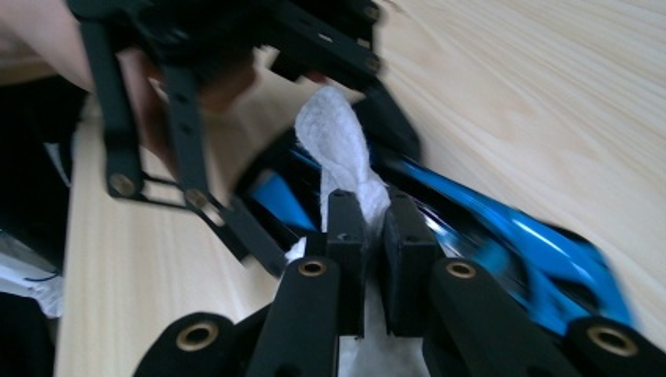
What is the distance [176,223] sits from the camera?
0.605 feet

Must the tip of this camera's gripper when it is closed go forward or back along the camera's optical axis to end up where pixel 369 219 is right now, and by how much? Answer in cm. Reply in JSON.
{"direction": "back", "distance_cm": 2.1}

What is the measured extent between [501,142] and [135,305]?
19.5cm

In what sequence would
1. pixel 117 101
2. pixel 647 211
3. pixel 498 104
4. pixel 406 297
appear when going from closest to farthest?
pixel 406 297 < pixel 117 101 < pixel 647 211 < pixel 498 104

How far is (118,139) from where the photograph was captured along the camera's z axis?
4.32 inches

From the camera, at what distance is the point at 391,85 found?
215 mm

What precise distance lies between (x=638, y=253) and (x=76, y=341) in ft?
0.785

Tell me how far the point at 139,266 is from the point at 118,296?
1.6cm

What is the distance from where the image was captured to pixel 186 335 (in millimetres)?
55

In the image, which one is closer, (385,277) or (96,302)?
(385,277)

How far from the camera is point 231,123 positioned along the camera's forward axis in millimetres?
226

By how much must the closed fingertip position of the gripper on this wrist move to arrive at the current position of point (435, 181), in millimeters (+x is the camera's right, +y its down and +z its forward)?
(32, -9, 24)

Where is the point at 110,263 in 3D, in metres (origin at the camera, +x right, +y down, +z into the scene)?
(-0.116, 0.039, 0.178)

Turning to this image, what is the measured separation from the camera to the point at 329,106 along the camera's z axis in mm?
125

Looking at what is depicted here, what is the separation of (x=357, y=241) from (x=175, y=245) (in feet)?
0.442

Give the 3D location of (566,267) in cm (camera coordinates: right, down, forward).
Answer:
(7.5, 2.5, 10.8)

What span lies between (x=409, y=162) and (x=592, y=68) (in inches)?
5.22

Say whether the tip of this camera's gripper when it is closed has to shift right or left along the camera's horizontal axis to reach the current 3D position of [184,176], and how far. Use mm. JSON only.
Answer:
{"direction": "left", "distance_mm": 59}

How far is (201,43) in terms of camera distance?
117 millimetres

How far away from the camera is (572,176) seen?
6.01 inches

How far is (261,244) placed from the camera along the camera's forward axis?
0.125 metres

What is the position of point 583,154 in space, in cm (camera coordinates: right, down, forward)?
(11.7, -1.6, 15.8)

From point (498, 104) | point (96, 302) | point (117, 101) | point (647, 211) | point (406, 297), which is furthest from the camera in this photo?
point (498, 104)

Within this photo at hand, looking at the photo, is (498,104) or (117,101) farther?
(498,104)

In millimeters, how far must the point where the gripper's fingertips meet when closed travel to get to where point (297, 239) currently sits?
28

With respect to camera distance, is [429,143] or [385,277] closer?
[385,277]

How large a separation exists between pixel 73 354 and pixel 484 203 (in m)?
0.187
